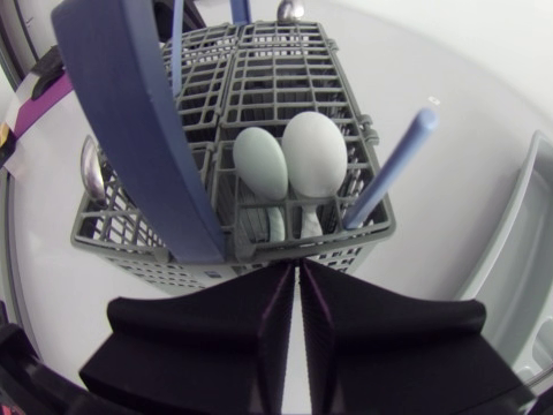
what is distance of the spot at (467, 159) to the camera
(in inches) Number only.
10.2
Find out if the spot at (298, 336) is farther than 3 inches from the camera
Yes
Give me the depth of the spot at (114, 281). (in inches) Number only.
8.2
the spot at (166, 318) vs the spot at (75, 188), which is further away
spot at (75, 188)
The spot at (401, 248) from the spot at (114, 281), distance, in inches? Number only.
10.5
Depth-wise, which is further back, the spot at (452, 130) or the spot at (401, 248)?
spot at (452, 130)
